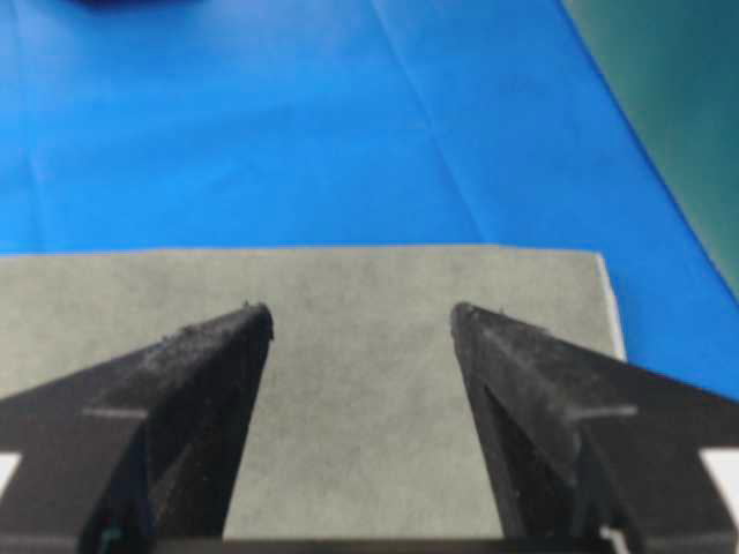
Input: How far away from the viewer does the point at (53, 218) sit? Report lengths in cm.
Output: 44.9 centimeters
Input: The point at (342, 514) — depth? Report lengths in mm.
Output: 344 millimeters
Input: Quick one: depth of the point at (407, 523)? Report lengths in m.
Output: 0.343 meters
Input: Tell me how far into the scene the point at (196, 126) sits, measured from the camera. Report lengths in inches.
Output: 19.8 inches
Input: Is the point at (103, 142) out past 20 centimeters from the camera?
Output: yes
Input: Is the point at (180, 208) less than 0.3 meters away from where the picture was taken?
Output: no
